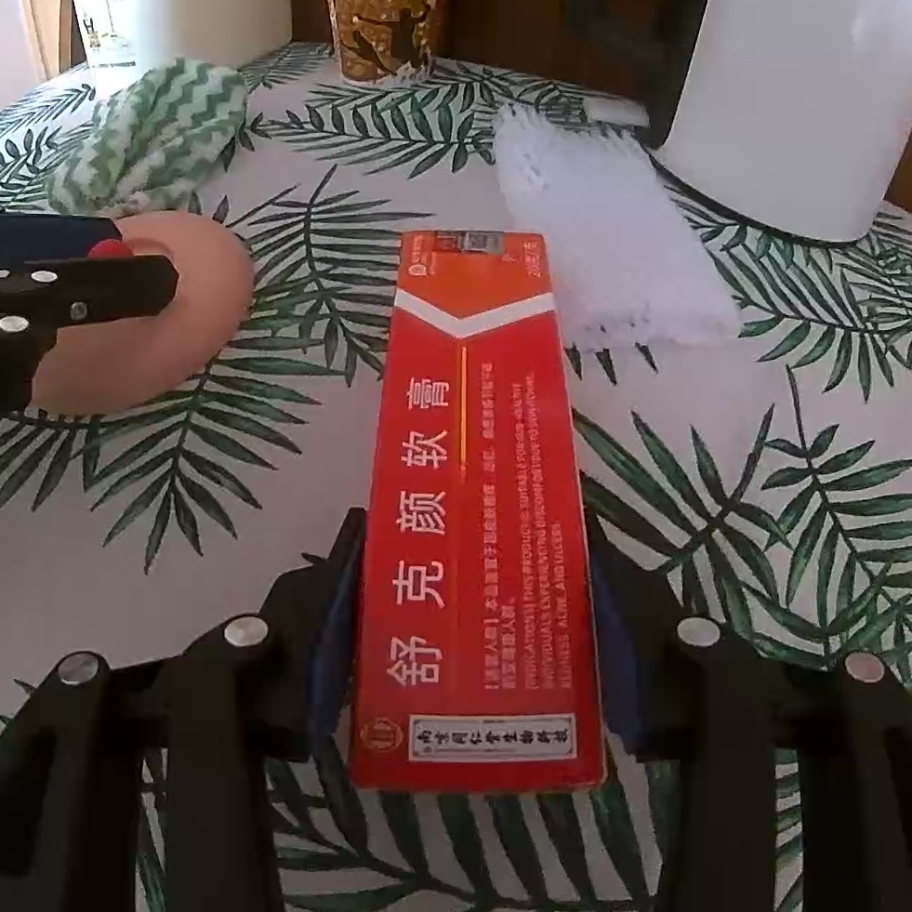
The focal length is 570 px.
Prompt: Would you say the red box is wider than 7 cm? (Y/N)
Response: N

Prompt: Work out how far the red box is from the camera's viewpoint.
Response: 8.6 cm

